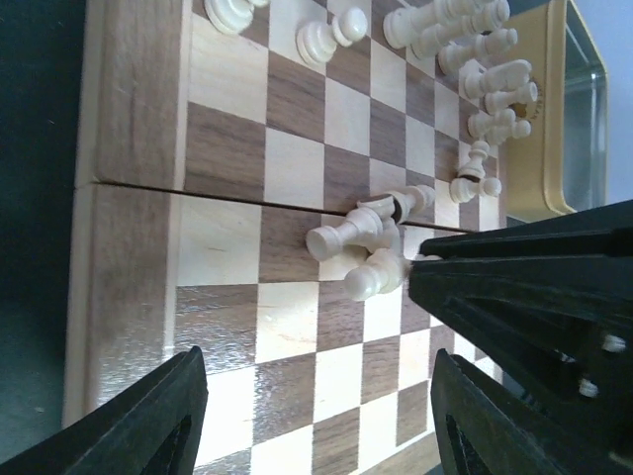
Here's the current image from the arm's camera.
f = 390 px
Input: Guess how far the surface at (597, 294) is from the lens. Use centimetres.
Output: 9.9 centimetres
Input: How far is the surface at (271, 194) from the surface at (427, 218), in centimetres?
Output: 11.2 centimetres
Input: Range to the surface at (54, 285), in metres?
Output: 0.118 metres
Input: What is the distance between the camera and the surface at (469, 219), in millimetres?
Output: 260 millimetres
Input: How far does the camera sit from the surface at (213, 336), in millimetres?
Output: 129 millimetres
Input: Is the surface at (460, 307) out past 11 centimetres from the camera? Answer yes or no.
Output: yes
